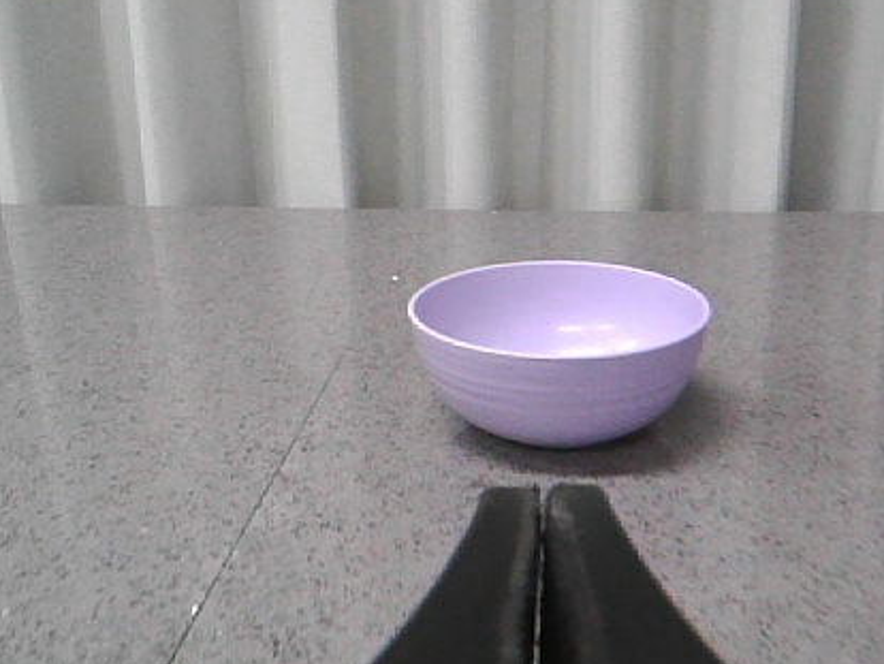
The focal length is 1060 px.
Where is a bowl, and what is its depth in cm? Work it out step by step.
Pixel: (577, 376)
Edge pixels: (419, 354), (697, 354)
Span in the image = 697 - 419 = 278 px
Physical span ≈ 11.4 cm
Depth = focal length · physical span / span in the image = 1060 · 11.4 / 278 = 43.5 cm
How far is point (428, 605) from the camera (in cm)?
9.0
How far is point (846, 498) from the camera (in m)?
0.417
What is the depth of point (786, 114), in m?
0.881
